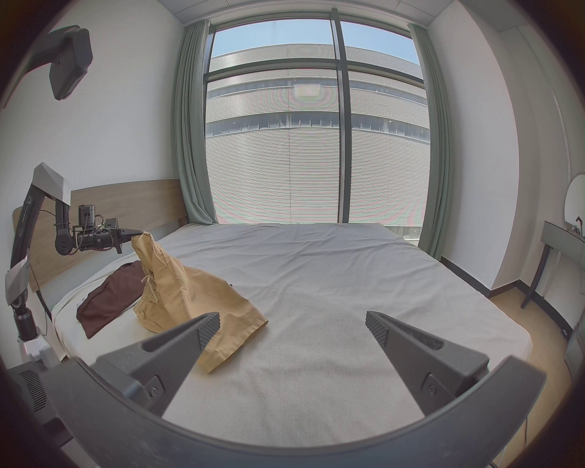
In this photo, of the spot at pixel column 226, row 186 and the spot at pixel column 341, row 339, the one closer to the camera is the spot at pixel column 341, row 339.
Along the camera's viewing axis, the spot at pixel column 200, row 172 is 131.3 centimeters out.
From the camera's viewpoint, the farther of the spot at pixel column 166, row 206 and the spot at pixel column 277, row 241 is the spot at pixel column 166, row 206.
